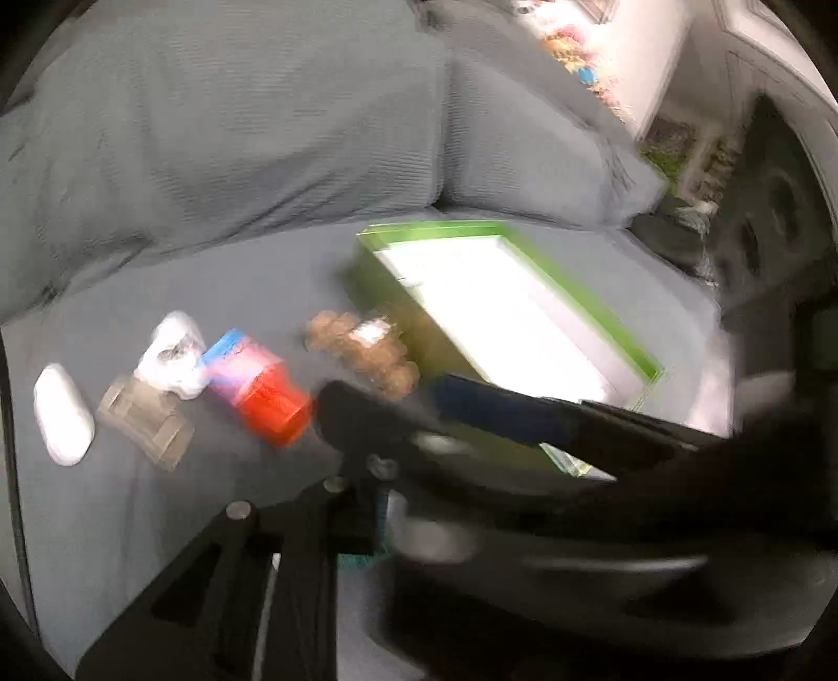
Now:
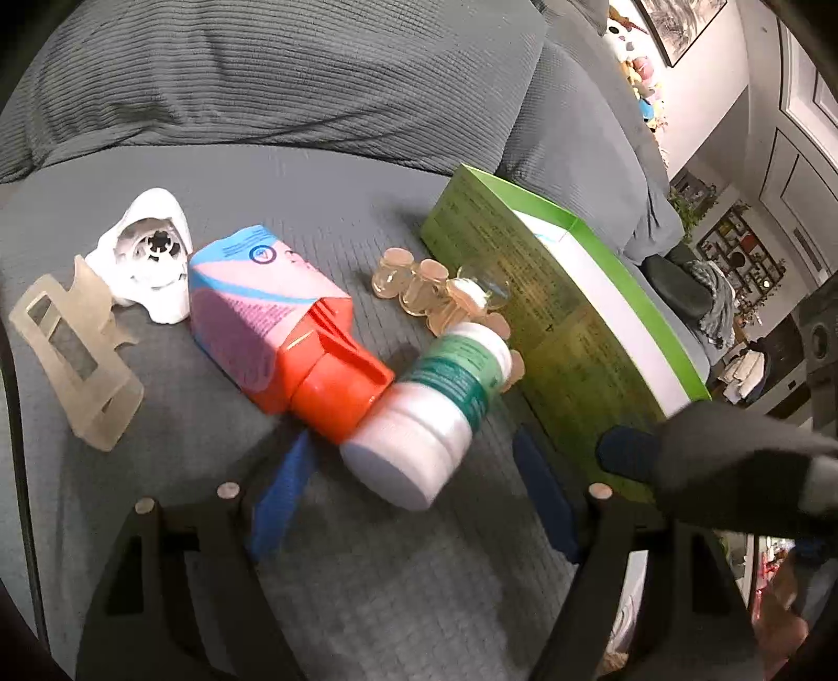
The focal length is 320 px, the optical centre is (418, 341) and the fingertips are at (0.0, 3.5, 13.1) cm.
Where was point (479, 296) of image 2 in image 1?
[373, 336]
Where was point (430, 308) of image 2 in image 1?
[344, 351]
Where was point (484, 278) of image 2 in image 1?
[384, 322]
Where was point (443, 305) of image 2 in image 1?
[351, 348]
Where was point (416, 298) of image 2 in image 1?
[335, 347]
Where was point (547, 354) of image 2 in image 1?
[431, 361]
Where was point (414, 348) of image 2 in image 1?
[336, 379]
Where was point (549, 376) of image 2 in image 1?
[437, 373]
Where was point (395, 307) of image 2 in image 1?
[324, 355]
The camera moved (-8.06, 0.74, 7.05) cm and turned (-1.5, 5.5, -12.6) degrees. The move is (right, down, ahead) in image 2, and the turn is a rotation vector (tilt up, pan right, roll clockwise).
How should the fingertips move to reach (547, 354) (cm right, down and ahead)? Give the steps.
Match in image 1: (431, 361)
Lens distortion: small
Without the rotation = (431, 361) rotated by (1.5, -5.5, 12.6) degrees = (397, 352)
Disparity in x = 397 − 547 = -150 px
Pixels from centre = 397 − 418 = -21 px
Depth = (focal length × move right − pixels from centre × move ahead) ÷ disparity = (320 × (-8.06) − (-21) × 7.05) ÷ (-150) = (-2579.2 − (-148.05)) ÷ (-150) = -2431.15 ÷ (-150) = 16.2 cm
Right of the camera ≈ 6.9 cm
Down from the camera ≈ 0.7 cm
From the fingertips = (right, down, depth) − fingertips = (6.9, 0.7, 16.2) − (0.0, 3.5, 13.1) = (6.9, -2.8, 3.1) cm
Between the fingers? no
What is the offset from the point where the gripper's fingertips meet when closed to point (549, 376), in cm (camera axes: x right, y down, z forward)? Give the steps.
Match in image 1: (437, 373)
Lens distortion: small
Without the rotation = (437, 373) rotated by (1.5, -5.5, 12.6) degrees = (400, 365)
Disparity in x = 400 − 549 = -149 px
Pixels from centre = 400 − 418 = -18 px
Depth = (focal length × move right − pixels from centre × move ahead) ÷ disparity = (320 × (-8.06) − (-18) × 7.05) ÷ (-149) = (-2579.2 − (-126.9)) ÷ (-149) = -2452.3 ÷ (-149) = 16.5 cm
Right of the camera ≈ 7.1 cm
Down from the camera ≈ 2.0 cm
From the fingertips = (right, down, depth) − fingertips = (7.1, 2.0, 16.5) − (0.0, 3.5, 13.1) = (7.1, -1.5, 3.4) cm
Between the fingers? no
